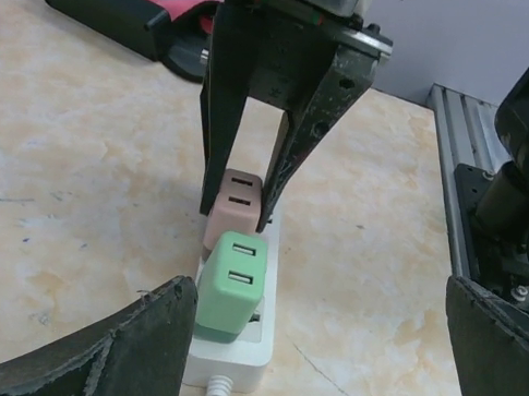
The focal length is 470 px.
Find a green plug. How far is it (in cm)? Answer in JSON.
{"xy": [231, 280], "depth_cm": 22.8}
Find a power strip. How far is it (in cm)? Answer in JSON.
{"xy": [238, 359], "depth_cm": 25.3}
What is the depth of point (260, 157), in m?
0.44
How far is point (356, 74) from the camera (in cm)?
22.1
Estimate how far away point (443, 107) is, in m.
0.65
